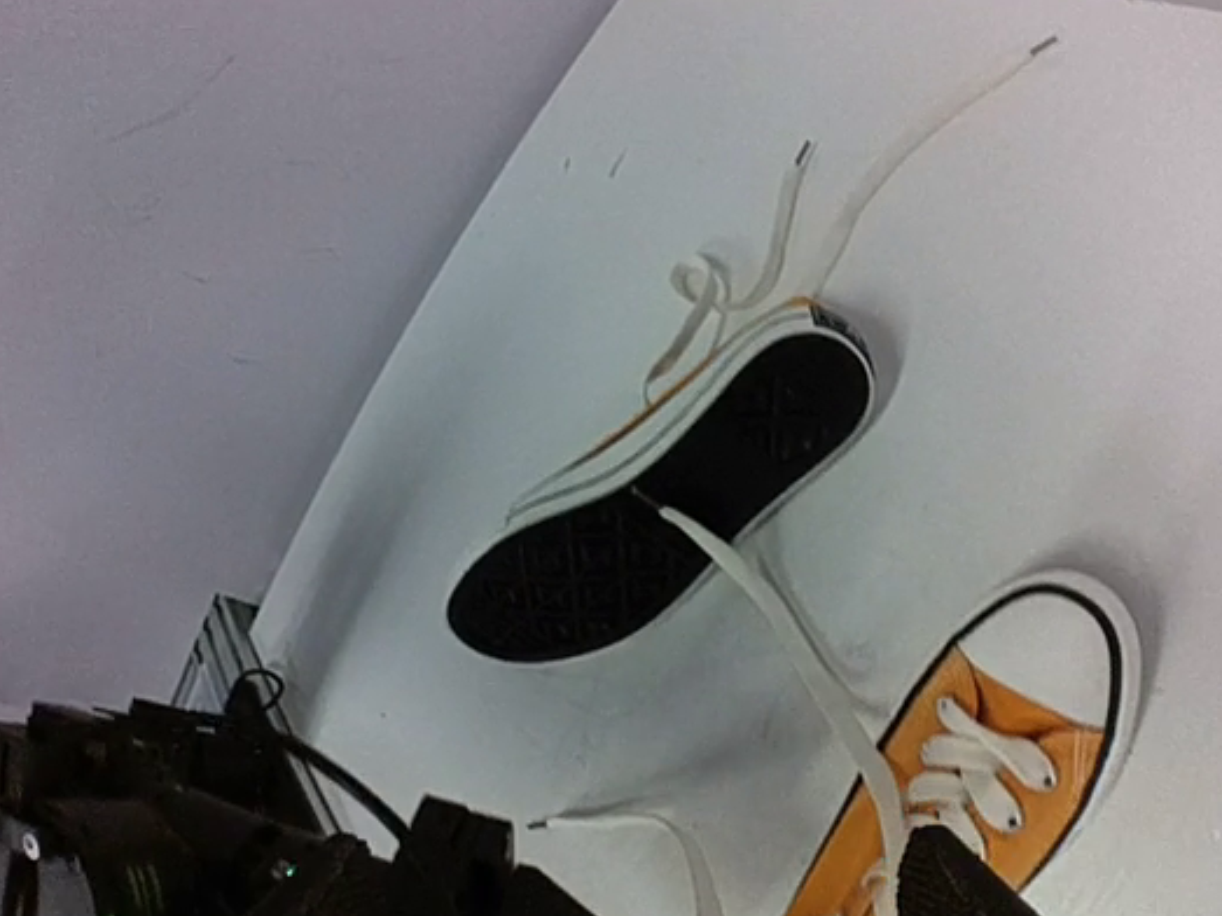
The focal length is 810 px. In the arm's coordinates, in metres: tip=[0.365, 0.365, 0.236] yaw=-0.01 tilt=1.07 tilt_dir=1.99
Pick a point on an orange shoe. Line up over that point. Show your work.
Orange shoe: pixel (1008, 744)
Going straight down, the gripper lands at: (996, 828)
Error right in the picture ≈ 0.006 m
Error up in the picture ≈ 0.027 m
Picture right, in the arm's axes = (cos(yaw), sin(yaw)) = (cos(-0.01), sin(-0.01)) = (1.000, -0.010)
Picture up, in the arm's axes = (-sin(yaw), cos(yaw)) = (0.010, 1.000)
Move = error right × picture right + error up × picture up = 0.006 × (1.000, -0.010) + 0.027 × (0.010, 1.000) = (0.006, 0.027) m
Goal = tip + move = (0.365, 0.365) + (0.006, 0.027) = (0.371, 0.392) m
Distance to move = √(0.006² + 0.027²) = 0.028 m
Lined up to begin with (within 0.02 m)? 0.028 ≥ 0.02, so no
